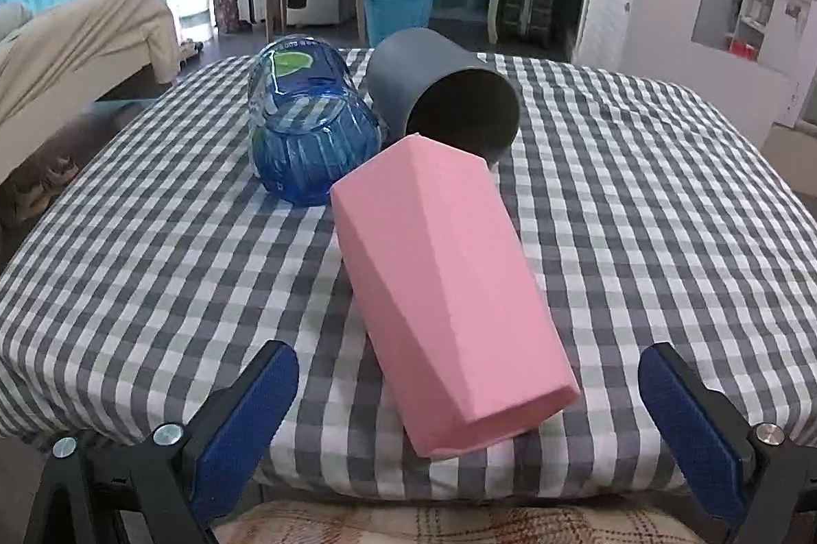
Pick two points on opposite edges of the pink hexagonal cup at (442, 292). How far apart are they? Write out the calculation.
True size ≈ 5.3 cm
Edges: (365, 323), (525, 261)
Apparent size = √((525 − 365)² + (323 − 261)²) = 172 px
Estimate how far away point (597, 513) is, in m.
0.13
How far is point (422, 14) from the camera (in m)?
1.80
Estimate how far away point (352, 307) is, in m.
0.17
